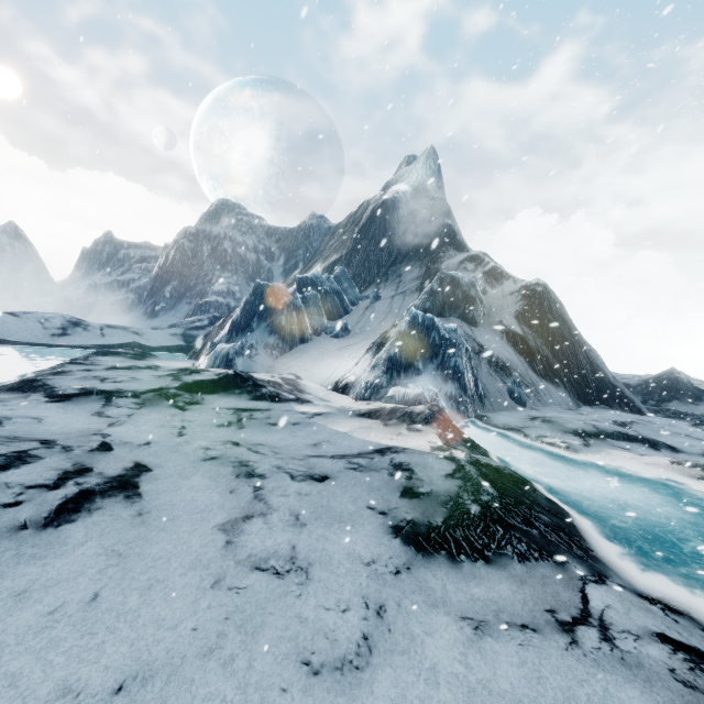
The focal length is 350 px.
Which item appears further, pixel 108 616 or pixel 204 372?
pixel 204 372

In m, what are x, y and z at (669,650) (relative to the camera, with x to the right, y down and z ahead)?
(3.96, 3.73, 4.39)

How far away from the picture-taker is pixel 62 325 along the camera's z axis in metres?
37.6

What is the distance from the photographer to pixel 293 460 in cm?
911

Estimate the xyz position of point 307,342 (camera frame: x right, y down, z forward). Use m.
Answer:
(-3.74, -0.78, 29.52)

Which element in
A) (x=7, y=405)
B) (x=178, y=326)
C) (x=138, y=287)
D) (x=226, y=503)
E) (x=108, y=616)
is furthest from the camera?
(x=138, y=287)

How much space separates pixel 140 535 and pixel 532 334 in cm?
2987

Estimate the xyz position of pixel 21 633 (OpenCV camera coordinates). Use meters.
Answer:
(-3.49, 2.97, 3.72)

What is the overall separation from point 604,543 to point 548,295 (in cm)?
2784

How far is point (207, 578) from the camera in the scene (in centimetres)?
483

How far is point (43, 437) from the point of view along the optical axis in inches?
345

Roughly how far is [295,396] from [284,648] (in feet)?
42.0

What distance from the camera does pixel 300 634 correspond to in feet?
13.5

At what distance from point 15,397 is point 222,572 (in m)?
12.7

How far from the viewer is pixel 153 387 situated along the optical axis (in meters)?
14.2

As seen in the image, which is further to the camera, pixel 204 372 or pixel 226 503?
pixel 204 372

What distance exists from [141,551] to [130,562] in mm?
266

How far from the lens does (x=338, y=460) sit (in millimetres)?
9367

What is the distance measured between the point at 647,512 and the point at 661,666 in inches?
302

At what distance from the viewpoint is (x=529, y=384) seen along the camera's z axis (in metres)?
24.3

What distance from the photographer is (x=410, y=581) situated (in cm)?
532

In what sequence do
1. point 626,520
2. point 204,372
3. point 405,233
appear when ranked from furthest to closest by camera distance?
point 405,233 → point 204,372 → point 626,520

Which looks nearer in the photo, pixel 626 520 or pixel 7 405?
pixel 626 520
